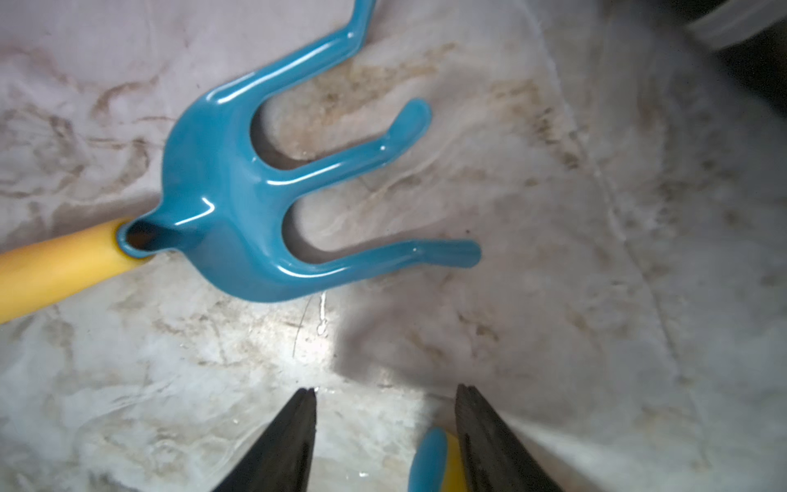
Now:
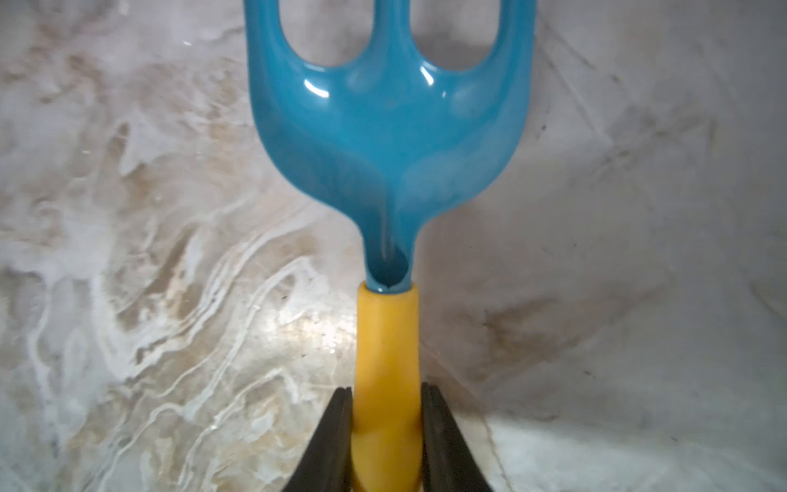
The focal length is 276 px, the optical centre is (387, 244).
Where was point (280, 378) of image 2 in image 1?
out of view
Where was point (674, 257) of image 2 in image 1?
out of view
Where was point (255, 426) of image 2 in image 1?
out of view
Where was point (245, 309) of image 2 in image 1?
out of view
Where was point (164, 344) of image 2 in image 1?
out of view
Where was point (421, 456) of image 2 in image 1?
moved
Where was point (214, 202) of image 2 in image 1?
out of view
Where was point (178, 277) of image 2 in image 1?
out of view
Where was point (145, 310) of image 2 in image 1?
out of view
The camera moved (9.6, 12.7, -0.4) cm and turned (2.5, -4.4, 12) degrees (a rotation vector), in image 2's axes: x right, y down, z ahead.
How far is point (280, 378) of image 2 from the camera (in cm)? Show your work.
Same point in image 1: out of view, so can't triangulate
Estimated depth ≈ 12.3 cm
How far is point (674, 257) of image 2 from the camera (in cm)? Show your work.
Same point in image 1: out of view, so can't triangulate
Estimated depth ≈ 8.7 cm
